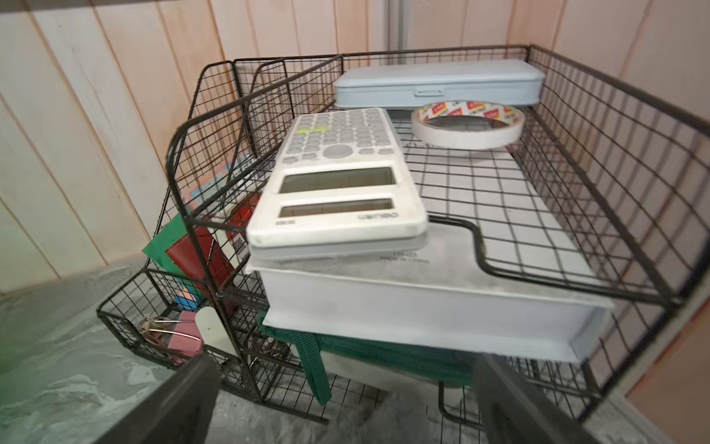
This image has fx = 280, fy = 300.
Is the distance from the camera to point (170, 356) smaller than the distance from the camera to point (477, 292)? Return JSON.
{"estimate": false}
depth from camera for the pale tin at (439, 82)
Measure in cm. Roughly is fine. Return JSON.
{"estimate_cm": 27}
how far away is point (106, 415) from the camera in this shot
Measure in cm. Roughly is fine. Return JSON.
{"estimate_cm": 29}
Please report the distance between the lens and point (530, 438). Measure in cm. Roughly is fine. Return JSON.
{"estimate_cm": 7}
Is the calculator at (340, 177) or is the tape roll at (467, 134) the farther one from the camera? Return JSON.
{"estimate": "tape roll"}
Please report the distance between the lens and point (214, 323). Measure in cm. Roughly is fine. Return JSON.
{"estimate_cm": 31}
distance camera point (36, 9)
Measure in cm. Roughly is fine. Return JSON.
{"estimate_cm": 32}
